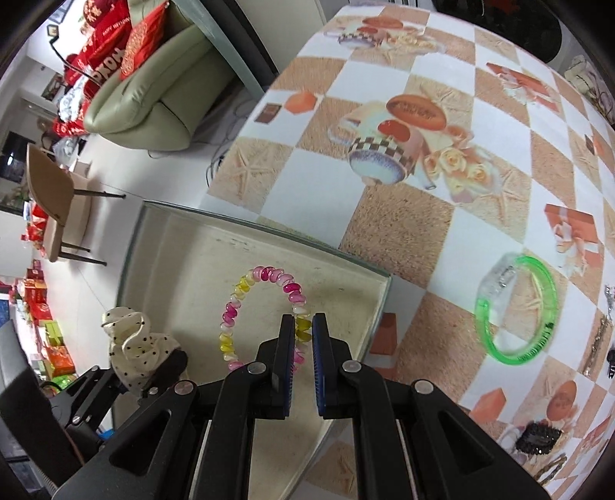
camera range gap the surface at column 271, row 150 over the tablecloth at column 441, row 192: 4.2 centimetres.
the surface at column 283, row 196 depth from viewpoint: 17.5 centimetres.
farther from lens, the surface at column 392, row 85 or the surface at column 157, row 282: The surface at column 157, row 282.
viewer distance to the surface at column 319, row 62: 18.4 centimetres.
the surface at column 309, row 371 depth value: 15.0 centimetres.
camera-to-surface at column 301, row 428 distance: 14.5 centimetres.
real distance the surface at column 392, row 85 to the surface at column 157, row 282: 29.0 centimetres.
